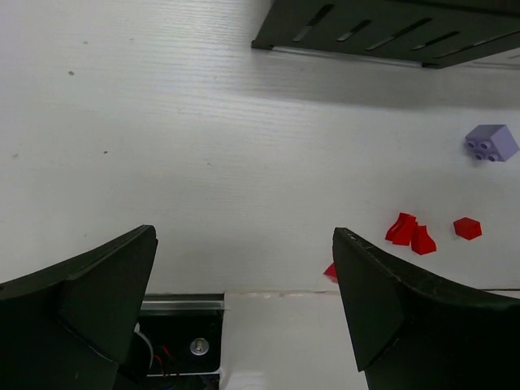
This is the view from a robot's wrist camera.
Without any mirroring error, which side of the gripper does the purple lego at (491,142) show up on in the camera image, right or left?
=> right
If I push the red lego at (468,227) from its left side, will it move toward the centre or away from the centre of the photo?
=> away from the centre
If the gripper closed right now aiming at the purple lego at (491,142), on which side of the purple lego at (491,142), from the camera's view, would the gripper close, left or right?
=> left
